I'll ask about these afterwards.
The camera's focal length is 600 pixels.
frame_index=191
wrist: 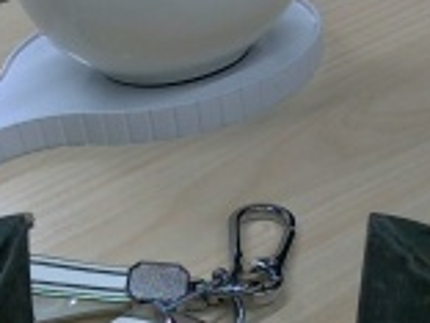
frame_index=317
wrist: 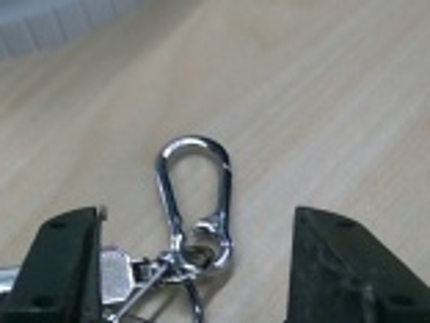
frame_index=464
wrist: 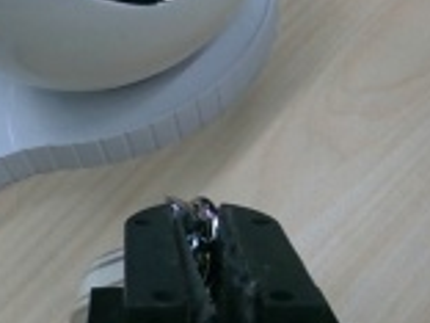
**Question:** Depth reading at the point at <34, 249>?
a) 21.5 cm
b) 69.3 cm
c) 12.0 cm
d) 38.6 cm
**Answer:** a

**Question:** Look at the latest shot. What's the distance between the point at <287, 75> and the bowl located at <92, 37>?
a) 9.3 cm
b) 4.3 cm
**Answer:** a

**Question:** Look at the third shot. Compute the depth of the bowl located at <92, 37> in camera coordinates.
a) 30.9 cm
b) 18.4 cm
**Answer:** b

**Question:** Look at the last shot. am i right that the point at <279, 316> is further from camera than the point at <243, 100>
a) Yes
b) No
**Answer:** b

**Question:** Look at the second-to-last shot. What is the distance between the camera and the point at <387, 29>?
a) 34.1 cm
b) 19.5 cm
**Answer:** b

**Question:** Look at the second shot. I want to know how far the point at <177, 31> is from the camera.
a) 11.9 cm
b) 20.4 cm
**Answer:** b

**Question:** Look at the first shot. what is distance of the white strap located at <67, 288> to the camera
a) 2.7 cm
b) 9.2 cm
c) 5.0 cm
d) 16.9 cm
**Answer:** d

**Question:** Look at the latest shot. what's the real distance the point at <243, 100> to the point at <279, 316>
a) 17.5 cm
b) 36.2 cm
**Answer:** a

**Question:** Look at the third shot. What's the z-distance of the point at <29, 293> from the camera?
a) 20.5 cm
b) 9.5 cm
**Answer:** a

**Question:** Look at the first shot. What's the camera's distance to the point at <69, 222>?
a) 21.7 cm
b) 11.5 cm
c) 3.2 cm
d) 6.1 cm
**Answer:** a

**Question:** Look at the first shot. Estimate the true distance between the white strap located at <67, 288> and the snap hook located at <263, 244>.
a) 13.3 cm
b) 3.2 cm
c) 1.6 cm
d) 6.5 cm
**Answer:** d

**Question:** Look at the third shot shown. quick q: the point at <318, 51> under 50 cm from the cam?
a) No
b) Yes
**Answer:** b

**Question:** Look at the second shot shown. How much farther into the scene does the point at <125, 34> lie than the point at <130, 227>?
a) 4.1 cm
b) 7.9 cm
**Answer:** a

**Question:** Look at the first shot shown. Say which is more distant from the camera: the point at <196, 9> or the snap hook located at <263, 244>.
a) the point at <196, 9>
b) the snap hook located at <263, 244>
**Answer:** a

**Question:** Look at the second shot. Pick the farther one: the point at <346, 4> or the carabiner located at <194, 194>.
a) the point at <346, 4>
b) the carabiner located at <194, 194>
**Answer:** a

